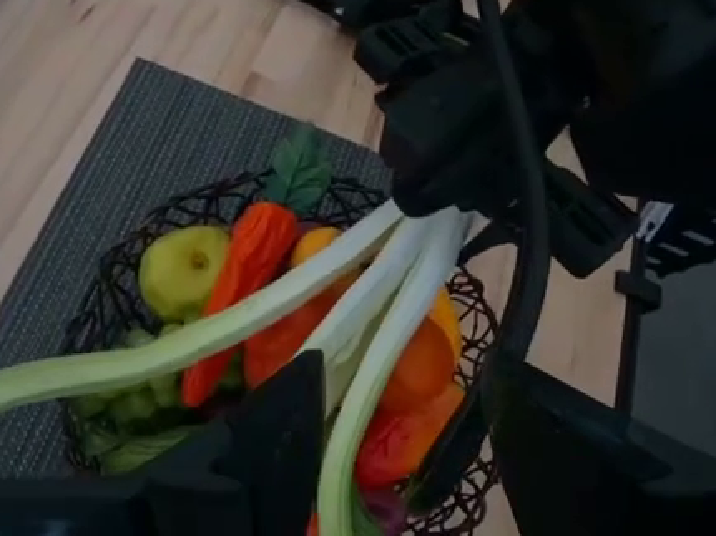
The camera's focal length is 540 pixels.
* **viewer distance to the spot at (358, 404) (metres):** 0.283
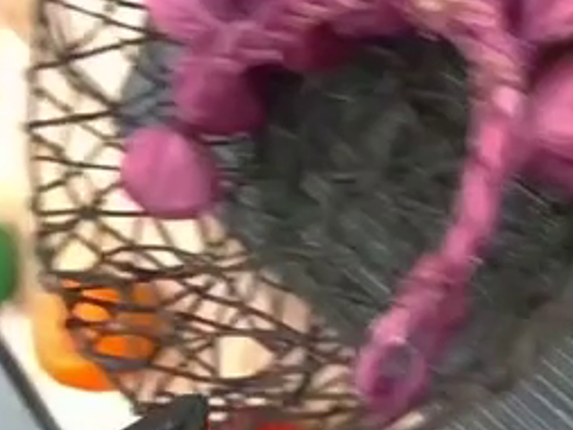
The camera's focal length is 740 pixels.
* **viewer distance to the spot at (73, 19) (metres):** 0.407
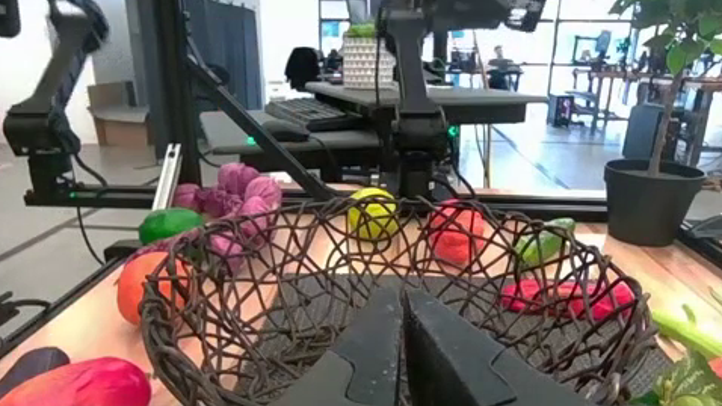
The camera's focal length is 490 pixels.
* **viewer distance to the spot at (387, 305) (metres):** 0.092
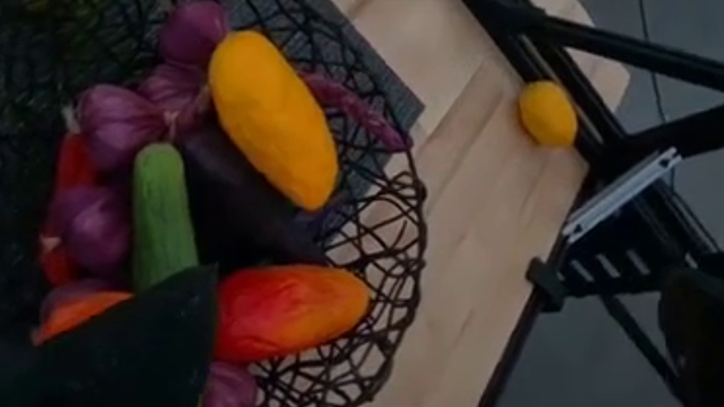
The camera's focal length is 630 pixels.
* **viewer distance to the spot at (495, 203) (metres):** 0.657
